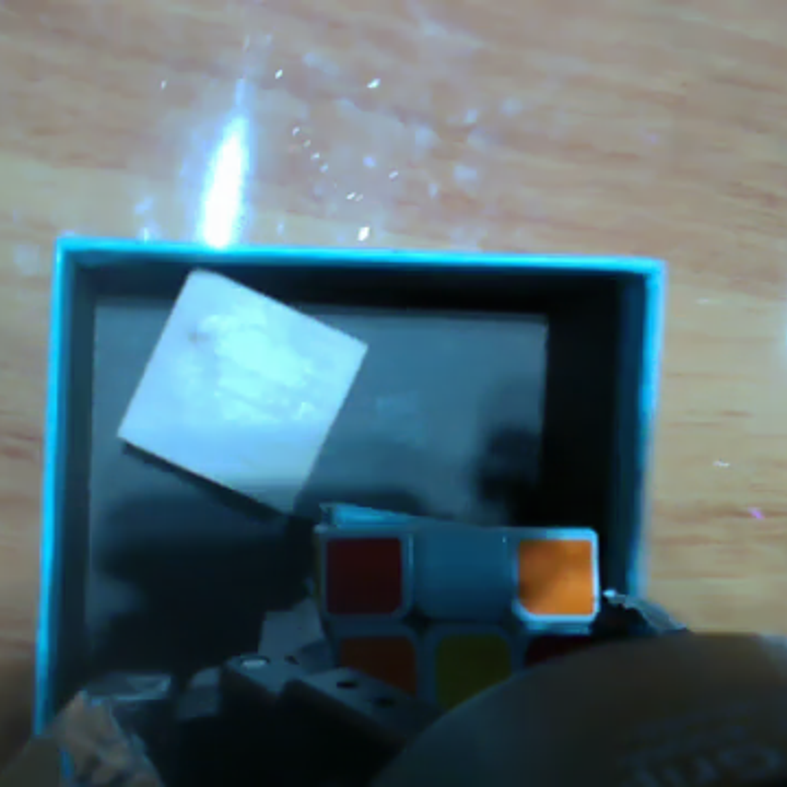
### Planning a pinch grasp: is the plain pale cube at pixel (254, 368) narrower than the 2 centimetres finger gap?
no

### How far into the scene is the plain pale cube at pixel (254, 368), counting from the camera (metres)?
0.248 metres

